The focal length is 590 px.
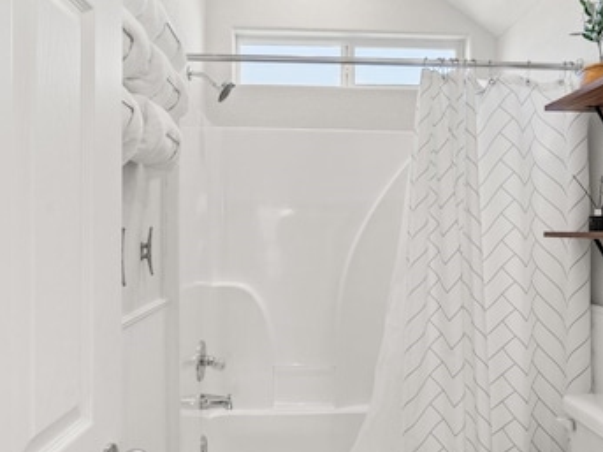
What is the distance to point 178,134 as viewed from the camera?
5.41 ft

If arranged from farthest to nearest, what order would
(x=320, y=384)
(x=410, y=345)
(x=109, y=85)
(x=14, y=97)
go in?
(x=320, y=384)
(x=410, y=345)
(x=109, y=85)
(x=14, y=97)

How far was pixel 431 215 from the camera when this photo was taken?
1.92 meters

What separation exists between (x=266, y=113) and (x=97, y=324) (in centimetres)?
228

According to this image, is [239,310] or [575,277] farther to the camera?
[239,310]

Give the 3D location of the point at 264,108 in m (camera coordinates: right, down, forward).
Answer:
(-0.18, -0.60, 3.00)

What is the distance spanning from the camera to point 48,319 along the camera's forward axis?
27.0 inches

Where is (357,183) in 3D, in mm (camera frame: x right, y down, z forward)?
(274, -204, 2854)

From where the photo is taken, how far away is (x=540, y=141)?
201 cm

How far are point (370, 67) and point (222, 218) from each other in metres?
1.10

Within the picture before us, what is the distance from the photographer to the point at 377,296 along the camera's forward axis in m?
2.85

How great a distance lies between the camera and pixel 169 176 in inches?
80.0

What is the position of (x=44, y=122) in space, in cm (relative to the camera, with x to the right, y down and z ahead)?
(-29, -12, 67)

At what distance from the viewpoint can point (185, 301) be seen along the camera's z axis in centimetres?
215

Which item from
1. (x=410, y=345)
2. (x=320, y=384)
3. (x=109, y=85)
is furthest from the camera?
(x=320, y=384)

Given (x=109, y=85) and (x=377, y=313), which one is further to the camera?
(x=377, y=313)

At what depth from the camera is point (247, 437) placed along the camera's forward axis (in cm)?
260

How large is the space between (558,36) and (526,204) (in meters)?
0.75

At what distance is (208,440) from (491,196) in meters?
1.48

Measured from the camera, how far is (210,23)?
3005 millimetres

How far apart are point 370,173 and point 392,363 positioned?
111cm

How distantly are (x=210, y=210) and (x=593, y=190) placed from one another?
1611 millimetres

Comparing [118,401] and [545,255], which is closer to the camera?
[118,401]
